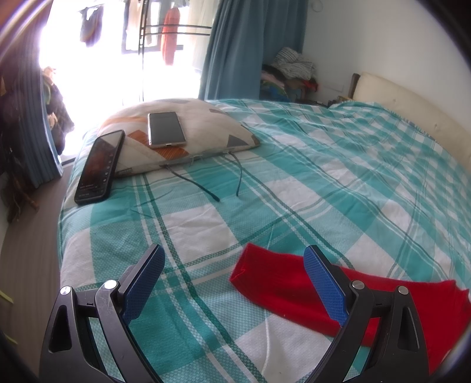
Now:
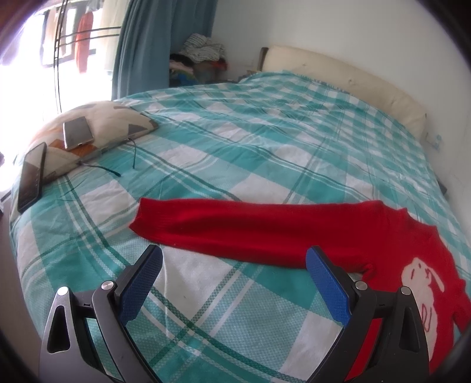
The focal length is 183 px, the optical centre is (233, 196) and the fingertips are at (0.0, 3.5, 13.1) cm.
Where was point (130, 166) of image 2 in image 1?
[232, 191]
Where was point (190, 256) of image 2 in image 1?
[298, 331]
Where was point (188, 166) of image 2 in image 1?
[302, 210]
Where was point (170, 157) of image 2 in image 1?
[280, 191]
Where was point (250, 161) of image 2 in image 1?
[362, 217]
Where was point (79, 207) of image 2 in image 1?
[160, 230]
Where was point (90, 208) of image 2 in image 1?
[176, 237]
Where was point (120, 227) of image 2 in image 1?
[215, 274]
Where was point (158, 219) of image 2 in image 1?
[267, 276]
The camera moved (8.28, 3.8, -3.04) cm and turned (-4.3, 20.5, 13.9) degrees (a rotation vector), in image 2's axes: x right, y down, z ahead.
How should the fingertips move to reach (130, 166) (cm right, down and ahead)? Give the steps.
Same point in image 1: (232, 191)
Lens distortion: too large to triangulate
Estimated depth ≈ 28.7 cm
Right of the camera ≈ -18.5 cm
Down from the camera ≈ -5.4 cm
From the fingertips = (right, down, depth) - fingertips = (-18.5, -5.4, 28.7) - (0.0, 3.5, 13.1) = (-18.5, -8.9, 15.6) cm
If I closed now, would that point be between the fingertips? no
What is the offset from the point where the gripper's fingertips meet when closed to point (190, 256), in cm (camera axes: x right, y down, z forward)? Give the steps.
Same point in image 1: (298, 331)
Lens distortion: too large to triangulate
Estimated depth ≈ 18.3 cm
Right of the camera ≈ -4.6 cm
Down from the camera ≈ 6.4 cm
From the fingertips = (right, down, depth) - fingertips = (-4.6, 6.4, 18.3) - (0.0, 3.5, 13.1) = (-4.6, 2.9, 5.2) cm
If I closed now, would that point be between the fingertips? no
